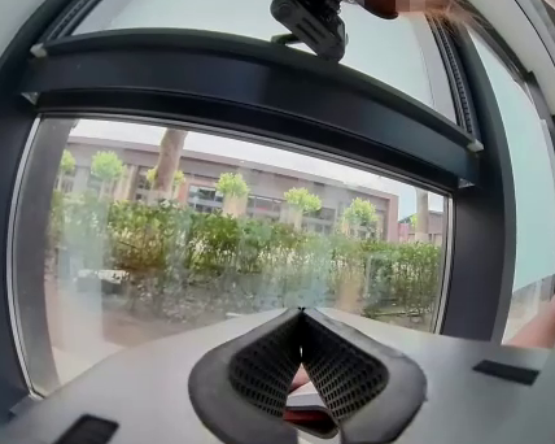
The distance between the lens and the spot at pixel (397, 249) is 33 cm.
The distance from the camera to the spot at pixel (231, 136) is 28 cm.
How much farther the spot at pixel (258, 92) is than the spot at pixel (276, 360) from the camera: 11 cm.
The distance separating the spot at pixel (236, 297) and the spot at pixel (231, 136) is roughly 25 cm.
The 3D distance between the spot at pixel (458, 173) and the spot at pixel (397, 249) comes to 18 cm.
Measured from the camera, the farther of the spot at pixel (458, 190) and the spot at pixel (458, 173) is the spot at pixel (458, 190).
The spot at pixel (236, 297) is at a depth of 30 cm.
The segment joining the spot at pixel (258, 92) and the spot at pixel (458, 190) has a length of 43 cm.
